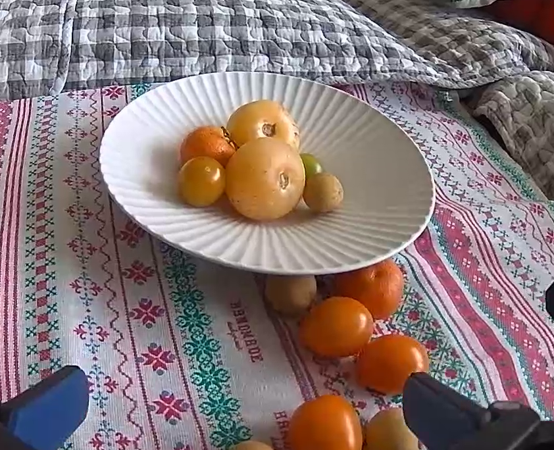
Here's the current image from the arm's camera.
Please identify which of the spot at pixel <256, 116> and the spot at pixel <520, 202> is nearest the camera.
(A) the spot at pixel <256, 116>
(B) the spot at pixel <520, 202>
A
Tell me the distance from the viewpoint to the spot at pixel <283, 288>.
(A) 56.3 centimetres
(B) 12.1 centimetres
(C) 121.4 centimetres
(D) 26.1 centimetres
D
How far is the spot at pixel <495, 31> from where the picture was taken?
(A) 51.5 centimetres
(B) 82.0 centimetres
A
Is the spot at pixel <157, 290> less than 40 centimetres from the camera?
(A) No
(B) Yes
B
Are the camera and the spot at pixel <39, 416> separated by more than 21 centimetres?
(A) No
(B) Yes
A
